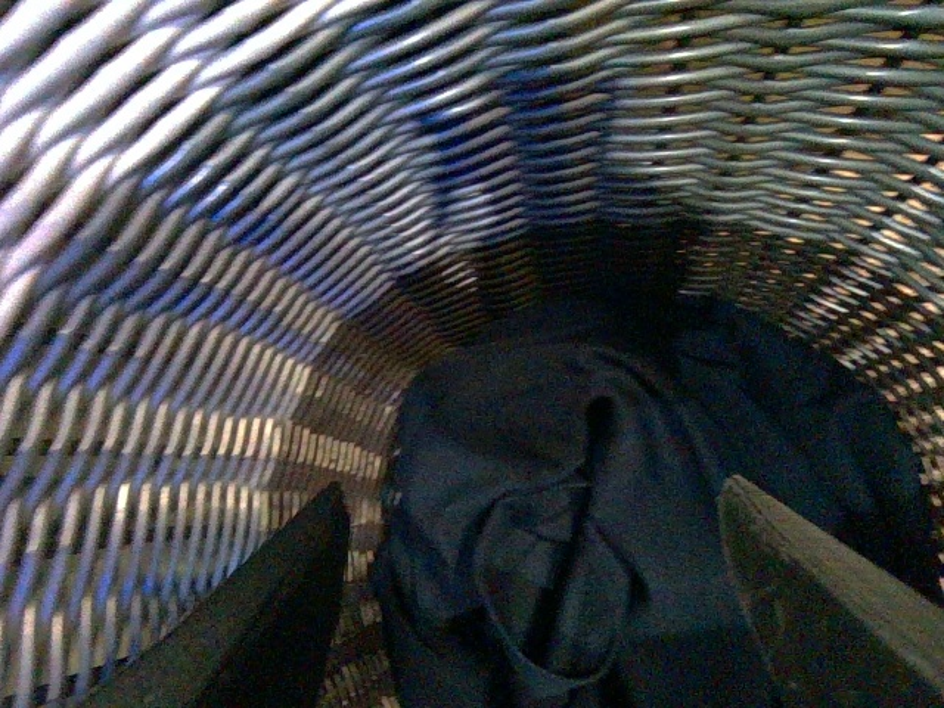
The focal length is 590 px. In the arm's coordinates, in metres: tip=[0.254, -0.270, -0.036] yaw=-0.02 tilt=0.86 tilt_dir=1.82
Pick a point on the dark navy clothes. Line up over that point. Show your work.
Dark navy clothes: at (620, 503)
Spot straight below the gripper: (595, 521)
Offset right in the picture ≈ 0.010 m
Offset up in the picture ≈ 0.006 m
Picture right, in the arm's axes = (cos(yaw), sin(yaw)) = (cos(-0.02), sin(-0.02)) = (1.000, -0.020)
Picture up, in the arm's axes = (-sin(yaw), cos(yaw)) = (0.020, 1.000)
Move = offset right * picture right + offset up * picture up = 0.010 * (1.000, -0.020) + 0.006 * (0.020, 1.000) = (0.010, 0.006) m
New position = tip + move = (0.254, -0.270) + (0.010, 0.006) = (0.264, -0.264) m
Length of the move = sqrt(0.010^2 + 0.006^2) = 0.012 m
Lined up already (within 0.02 m)? 0.012 < 0.02, so yes
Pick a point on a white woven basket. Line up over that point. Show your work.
White woven basket: at (223, 295)
Spot straight below the gripper: (595, 521)
Offset right in the picture ≈ -0.114 m
Offset up in the picture ≈ 0.071 m
Picture right, in the arm's axes = (cos(yaw), sin(yaw)) = (cos(-0.02), sin(-0.02)) = (1.000, -0.020)
Picture up, in the arm's axes = (-sin(yaw), cos(yaw)) = (0.020, 1.000)
Move = offset right * picture right + offset up * picture up = -0.114 * (1.000, -0.020) + 0.071 * (0.020, 1.000) = (-0.113, 0.073) m
New position = tip + move = (0.254, -0.270) + (-0.113, 0.073) = (0.141, -0.197) m
Length of the move = sqrt((-0.113)^2 + 0.073^2) = 0.135 m
Lined up already (within 0.02 m)? 0.135 >= 0.02, so no
